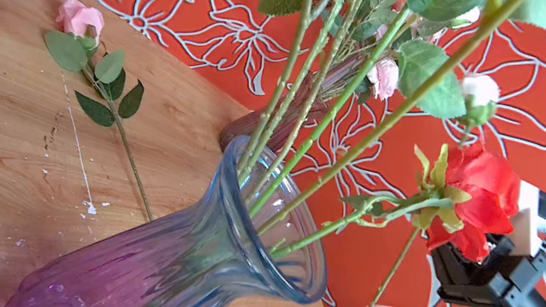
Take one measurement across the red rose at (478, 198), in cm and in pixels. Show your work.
Real span ≈ 7.9 cm
Opposite edges: (463, 254), (491, 154)
Apparent span = √((491 − 463)² + (254 − 154)²) = 104 px
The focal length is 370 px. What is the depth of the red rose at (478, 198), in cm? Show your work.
Distance from the camera = focal length × real span ÷ apparent span = 370 × 7.9 ÷ 104 = 28.1 cm
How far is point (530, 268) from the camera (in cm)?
33.5
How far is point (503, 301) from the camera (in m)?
0.33
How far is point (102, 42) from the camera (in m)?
0.56
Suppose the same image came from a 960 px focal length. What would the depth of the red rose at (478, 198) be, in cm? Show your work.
Distance from the camera = focal length × real span ÷ apparent span = 960 × 7.9 ÷ 104 = 72.9 cm
